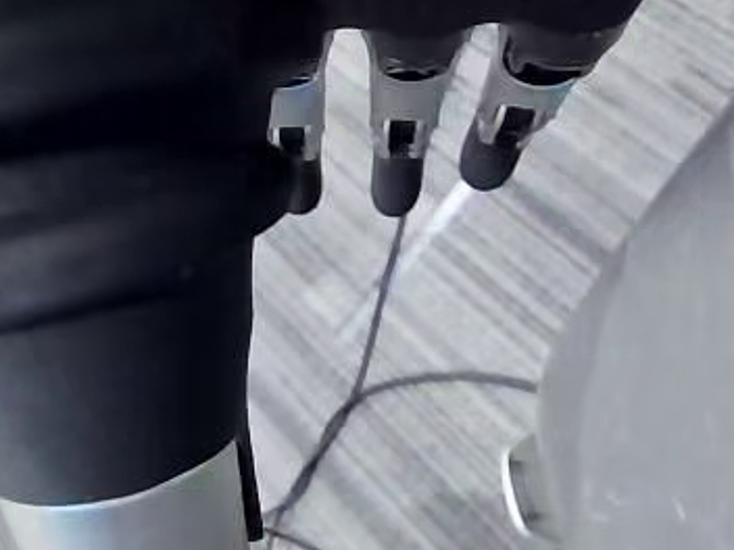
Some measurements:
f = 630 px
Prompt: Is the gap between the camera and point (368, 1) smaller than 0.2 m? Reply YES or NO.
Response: YES

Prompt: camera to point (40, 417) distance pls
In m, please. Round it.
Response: 0.06 m

